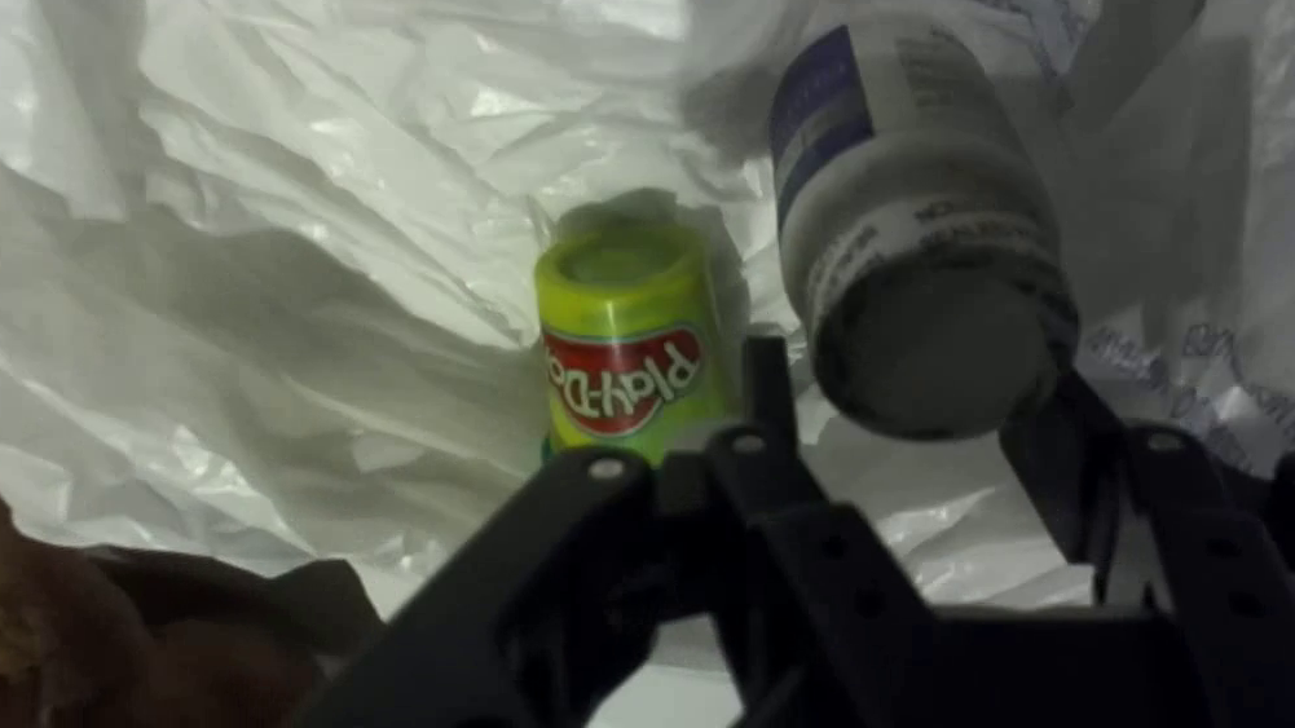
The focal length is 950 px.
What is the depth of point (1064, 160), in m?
0.215
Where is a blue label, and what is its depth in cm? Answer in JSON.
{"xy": [820, 109], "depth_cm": 16.5}
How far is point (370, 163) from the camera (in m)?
0.203
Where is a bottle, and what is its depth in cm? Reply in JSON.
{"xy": [917, 234], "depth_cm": 13.3}
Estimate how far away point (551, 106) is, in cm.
19.8
